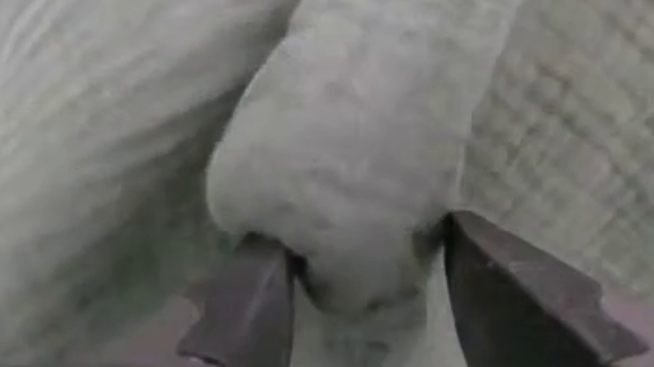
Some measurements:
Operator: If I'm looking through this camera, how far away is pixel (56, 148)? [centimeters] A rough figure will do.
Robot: around 10 cm
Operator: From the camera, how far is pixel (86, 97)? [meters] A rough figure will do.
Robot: around 0.10 m
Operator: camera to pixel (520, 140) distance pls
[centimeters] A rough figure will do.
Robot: around 11 cm
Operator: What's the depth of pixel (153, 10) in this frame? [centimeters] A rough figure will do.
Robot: around 10 cm
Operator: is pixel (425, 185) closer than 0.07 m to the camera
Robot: no
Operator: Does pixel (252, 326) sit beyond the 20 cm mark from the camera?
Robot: no
